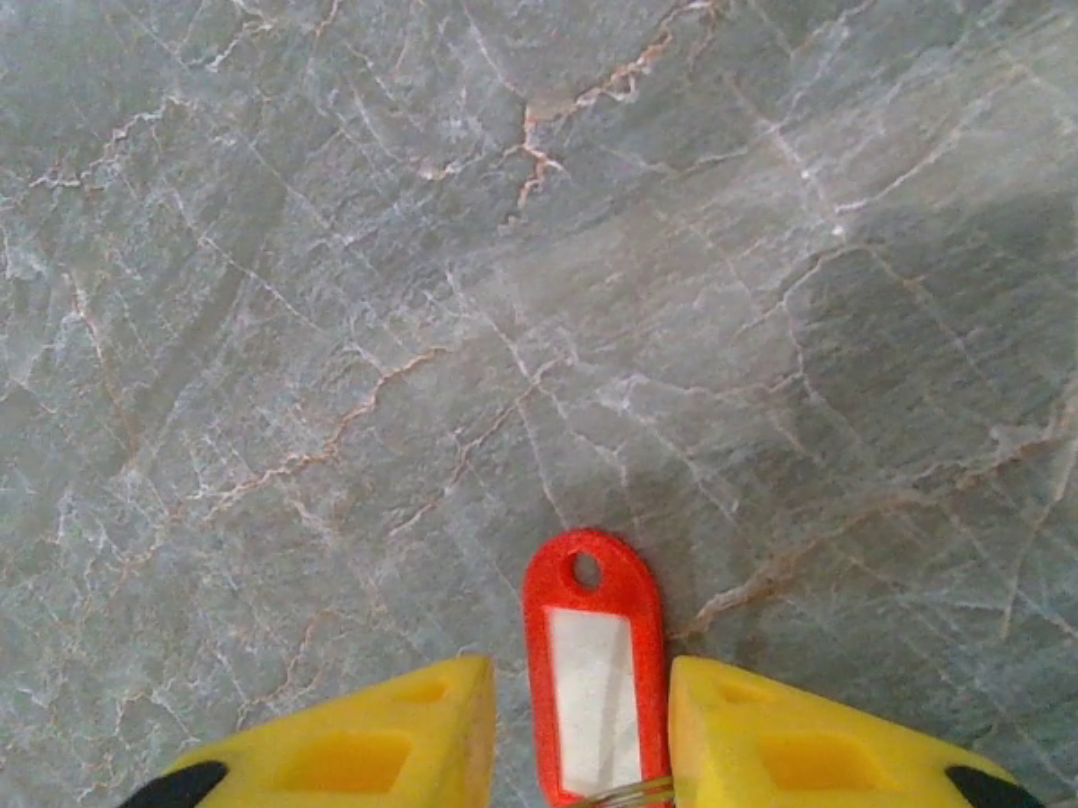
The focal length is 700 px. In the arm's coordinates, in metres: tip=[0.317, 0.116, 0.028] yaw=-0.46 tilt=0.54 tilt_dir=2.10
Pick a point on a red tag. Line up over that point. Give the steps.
Red tag: pixel (597, 668)
Where the gripper would land: (610, 661)
Gap right in the image ≈ -0.002 m
Gap up in the image ≈ -0.002 m
Image right, in the arm's axes = (cos(yaw), sin(yaw)) = (cos(-0.46), sin(-0.46)) = (0.896, -0.444)
Image up, in the arm's axes = (-sin(yaw), cos(yaw)) = (0.444, 0.896)
Move = gap right × image right + gap up × image up = -0.002 × (0.896, -0.444) + (-0.002) × (0.444, 0.896) = (-0.003, -0.001) m
Goal = tip + move = (0.317, 0.116) + (-0.003, -0.001) = (0.314, 0.115) m
Length of the move = √((-0.003)² + (-0.001)²) = 0.003 m
Already lined up (within 0.02 m)? 0.003 < 0.02, so yes
